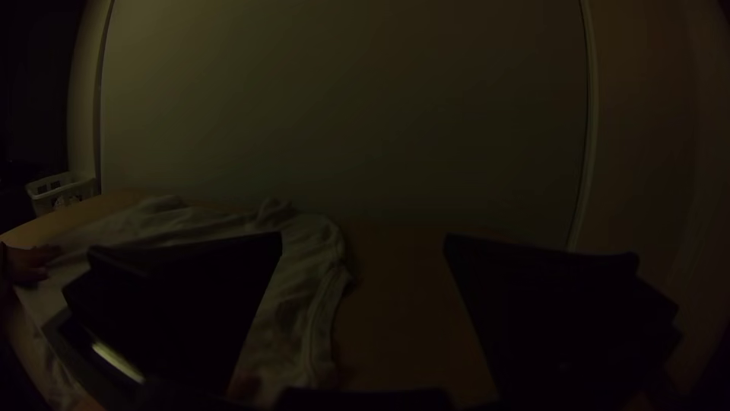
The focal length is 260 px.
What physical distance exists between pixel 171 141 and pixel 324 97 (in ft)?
1.657

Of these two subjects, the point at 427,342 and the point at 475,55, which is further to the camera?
the point at 475,55

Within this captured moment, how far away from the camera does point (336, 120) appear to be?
57.2 cm

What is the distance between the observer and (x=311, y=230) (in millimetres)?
486

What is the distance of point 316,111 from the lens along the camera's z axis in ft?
1.879

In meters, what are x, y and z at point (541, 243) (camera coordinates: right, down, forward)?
(0.486, 0.193, 0.578)

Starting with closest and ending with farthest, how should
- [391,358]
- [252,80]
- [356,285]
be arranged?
[391,358], [356,285], [252,80]

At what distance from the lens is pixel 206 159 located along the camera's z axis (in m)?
0.630

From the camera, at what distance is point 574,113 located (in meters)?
0.501

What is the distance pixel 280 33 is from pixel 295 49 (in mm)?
62

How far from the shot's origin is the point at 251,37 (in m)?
0.549

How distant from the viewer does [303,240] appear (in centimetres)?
44.7

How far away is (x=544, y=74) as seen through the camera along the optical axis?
0.494 metres

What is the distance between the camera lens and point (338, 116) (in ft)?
1.870

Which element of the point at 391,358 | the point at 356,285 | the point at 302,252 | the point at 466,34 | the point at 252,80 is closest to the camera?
the point at 391,358

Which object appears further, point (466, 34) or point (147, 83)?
point (147, 83)

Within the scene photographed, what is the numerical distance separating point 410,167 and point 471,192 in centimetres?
15.9

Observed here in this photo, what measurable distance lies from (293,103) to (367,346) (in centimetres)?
51.5

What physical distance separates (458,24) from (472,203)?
1.372 feet

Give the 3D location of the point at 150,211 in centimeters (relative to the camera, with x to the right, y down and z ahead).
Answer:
(-52.9, 9.3, 48.3)

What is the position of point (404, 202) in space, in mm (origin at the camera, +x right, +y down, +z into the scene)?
(95, 67, 593)

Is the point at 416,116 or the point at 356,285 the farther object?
the point at 416,116

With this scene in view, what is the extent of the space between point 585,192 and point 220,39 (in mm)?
1084
